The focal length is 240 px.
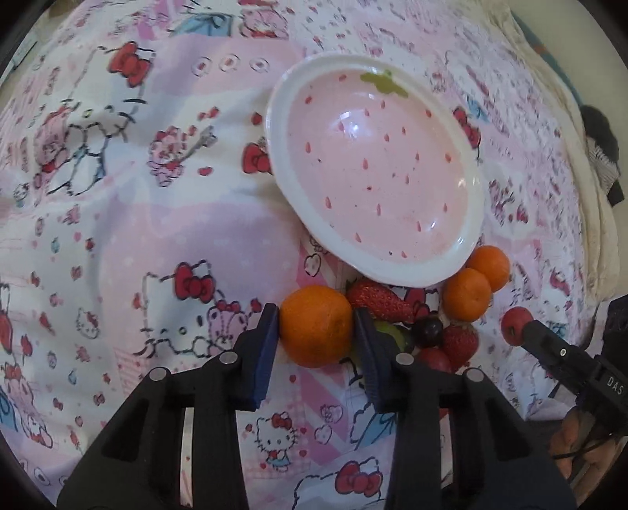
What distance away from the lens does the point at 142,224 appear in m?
0.103

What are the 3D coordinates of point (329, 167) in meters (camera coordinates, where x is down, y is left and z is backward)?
(-0.060, -0.010, -0.163)

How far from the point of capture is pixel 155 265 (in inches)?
4.05

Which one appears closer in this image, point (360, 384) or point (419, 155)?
point (360, 384)

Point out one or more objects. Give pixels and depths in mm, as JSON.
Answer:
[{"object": "Hello Kitty cloth", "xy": [157, 235], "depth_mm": 105}, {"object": "big orange", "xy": [316, 323], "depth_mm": 105}, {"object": "pink strawberry-pattern plate", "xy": [470, 203], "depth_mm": 186}, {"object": "dark grape", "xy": [428, 329], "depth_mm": 157}]

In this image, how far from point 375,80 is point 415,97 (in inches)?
1.72

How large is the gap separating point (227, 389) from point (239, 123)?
0.481 ft

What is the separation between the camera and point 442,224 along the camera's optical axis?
0.618ft

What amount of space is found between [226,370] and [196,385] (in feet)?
0.040

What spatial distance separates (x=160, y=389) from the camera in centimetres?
5.6

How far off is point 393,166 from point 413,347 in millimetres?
142

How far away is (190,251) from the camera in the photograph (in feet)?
0.365

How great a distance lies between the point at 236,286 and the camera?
0.125 metres

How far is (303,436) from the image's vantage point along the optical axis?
109mm

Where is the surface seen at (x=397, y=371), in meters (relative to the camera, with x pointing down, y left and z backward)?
(0.041, -0.028, -0.072)

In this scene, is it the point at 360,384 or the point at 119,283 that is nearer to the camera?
the point at 119,283

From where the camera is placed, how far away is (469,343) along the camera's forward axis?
0.141 m

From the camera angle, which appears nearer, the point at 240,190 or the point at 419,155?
the point at 240,190
